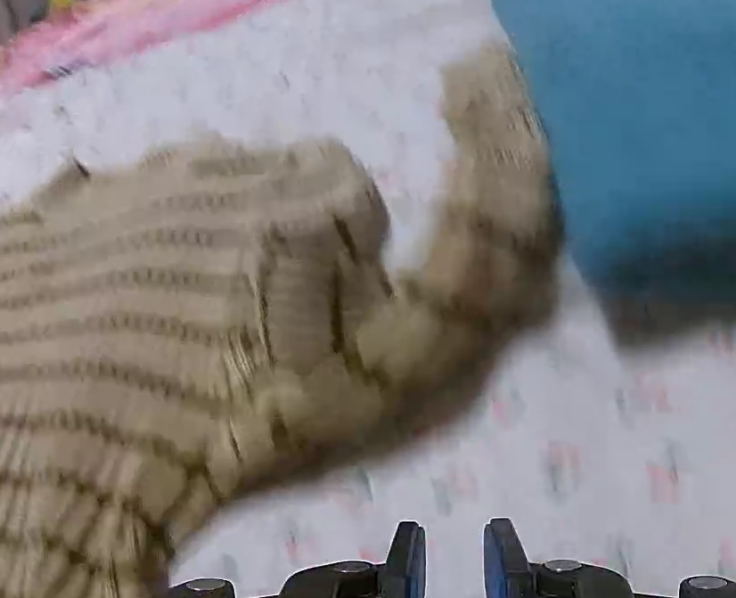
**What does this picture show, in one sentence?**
A beige knitted garment with darker stripes lies on a white patterned cloth, with black gripper fingers at the bottom edge.

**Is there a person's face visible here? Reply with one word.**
No

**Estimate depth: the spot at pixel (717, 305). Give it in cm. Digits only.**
20.1

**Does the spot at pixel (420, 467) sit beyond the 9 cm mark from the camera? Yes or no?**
Yes.

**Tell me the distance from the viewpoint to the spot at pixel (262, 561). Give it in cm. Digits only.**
19.8

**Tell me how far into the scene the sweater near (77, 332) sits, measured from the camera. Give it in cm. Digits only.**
29.2

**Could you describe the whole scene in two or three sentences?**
A blurry tan knit garment with dark stripes is spread over a white cloth dotted with small, faint coloured marks. A plain blue-teal surface or item fills the upper right, and something pink shows at the upper left. Two black gripper fingers poke in from the bottom.

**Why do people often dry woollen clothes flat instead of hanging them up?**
The weight of the water can stretch wet wool out of shape when it hangs.

